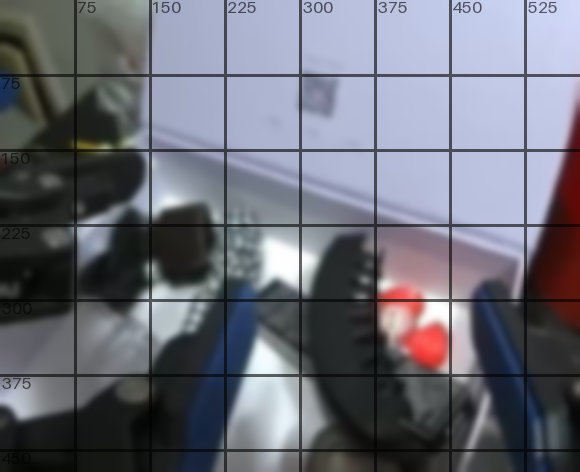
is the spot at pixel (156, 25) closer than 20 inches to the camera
Yep

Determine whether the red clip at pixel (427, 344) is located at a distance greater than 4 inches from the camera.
Yep

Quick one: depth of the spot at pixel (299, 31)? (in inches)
8.7 inches

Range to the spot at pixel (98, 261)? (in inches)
11.0 inches

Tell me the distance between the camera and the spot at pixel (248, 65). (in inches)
9.5 inches

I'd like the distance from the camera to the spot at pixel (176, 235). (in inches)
10.0 inches

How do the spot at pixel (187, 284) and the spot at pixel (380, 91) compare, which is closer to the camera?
The spot at pixel (380, 91)

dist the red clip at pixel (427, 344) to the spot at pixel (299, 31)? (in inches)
6.2 inches

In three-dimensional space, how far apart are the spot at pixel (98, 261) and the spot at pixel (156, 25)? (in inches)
5.4 inches

